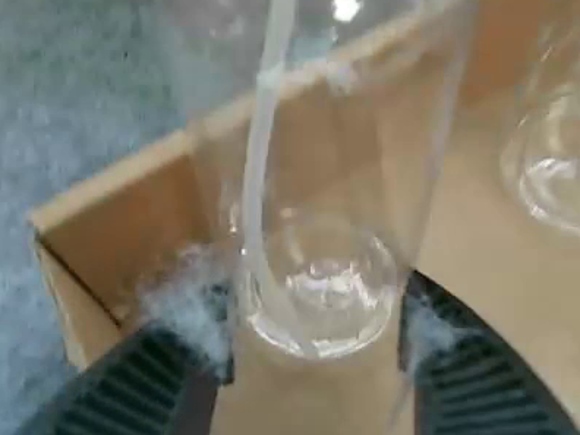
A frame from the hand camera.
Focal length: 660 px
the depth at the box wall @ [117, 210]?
13.0 cm
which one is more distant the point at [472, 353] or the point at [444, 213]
the point at [444, 213]
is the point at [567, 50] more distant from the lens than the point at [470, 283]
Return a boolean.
true
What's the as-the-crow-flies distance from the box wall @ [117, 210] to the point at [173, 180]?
1.3 cm
